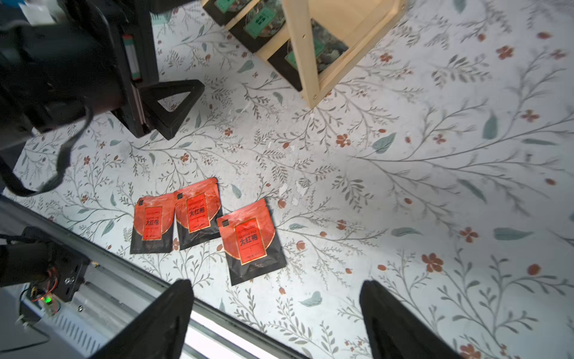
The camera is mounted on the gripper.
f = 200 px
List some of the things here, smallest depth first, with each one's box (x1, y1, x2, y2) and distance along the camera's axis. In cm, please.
1. red tea packet: [217, 199, 286, 286]; 27.4 cm
2. wooden box: [225, 0, 407, 108]; 27.7 cm
3. black green packet: [268, 19, 348, 91]; 28.0 cm
4. red tea packet: [174, 177, 222, 250]; 30.9 cm
5. black green packet: [230, 0, 285, 53]; 32.4 cm
6. red tea packet: [130, 193, 175, 254]; 32.8 cm

